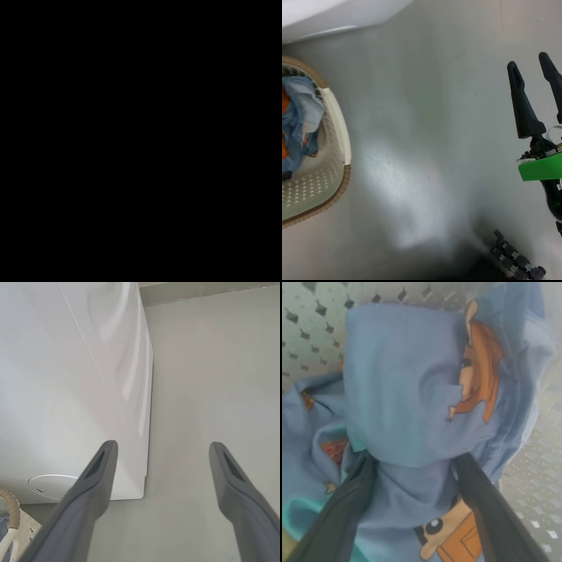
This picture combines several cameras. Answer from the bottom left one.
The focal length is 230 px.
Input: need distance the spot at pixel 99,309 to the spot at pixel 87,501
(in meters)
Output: approx. 0.226 m
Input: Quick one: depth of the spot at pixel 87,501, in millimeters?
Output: approx. 76 mm
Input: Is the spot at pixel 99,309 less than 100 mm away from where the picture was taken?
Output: no
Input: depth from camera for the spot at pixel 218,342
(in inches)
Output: approx. 25.1 in
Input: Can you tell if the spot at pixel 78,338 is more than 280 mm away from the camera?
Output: no
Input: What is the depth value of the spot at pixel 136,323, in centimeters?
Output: approx. 42.9 cm
